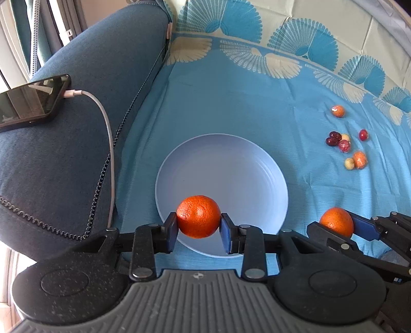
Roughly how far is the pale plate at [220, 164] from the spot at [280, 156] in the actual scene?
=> approx. 0.122 meters
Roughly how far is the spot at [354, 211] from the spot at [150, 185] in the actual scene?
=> approx. 0.389 meters
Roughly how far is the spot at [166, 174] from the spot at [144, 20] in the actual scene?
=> approx. 0.398 meters
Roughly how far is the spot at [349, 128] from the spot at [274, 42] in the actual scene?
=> approx. 0.355 meters
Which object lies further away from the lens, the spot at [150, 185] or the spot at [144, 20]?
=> the spot at [144, 20]
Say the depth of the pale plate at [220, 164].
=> approx. 0.314 meters
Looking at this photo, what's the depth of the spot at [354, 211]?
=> approx. 0.287 meters
